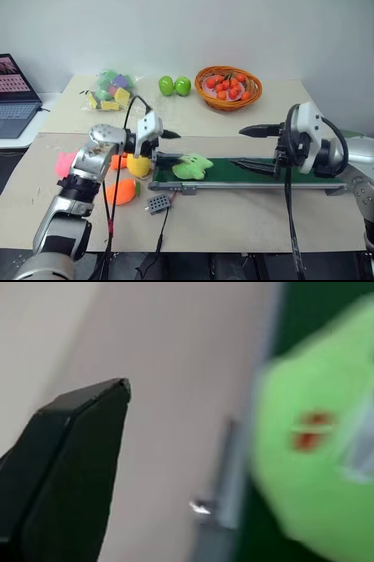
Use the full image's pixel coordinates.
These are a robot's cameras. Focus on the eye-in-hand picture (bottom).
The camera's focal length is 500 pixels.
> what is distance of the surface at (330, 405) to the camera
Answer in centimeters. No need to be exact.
15 cm
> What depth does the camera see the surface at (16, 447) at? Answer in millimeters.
75 mm
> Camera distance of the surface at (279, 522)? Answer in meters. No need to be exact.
0.18 m
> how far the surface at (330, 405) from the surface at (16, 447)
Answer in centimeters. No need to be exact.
10 cm
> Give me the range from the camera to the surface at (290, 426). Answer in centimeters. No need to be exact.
16 cm
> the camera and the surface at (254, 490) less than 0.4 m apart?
Yes
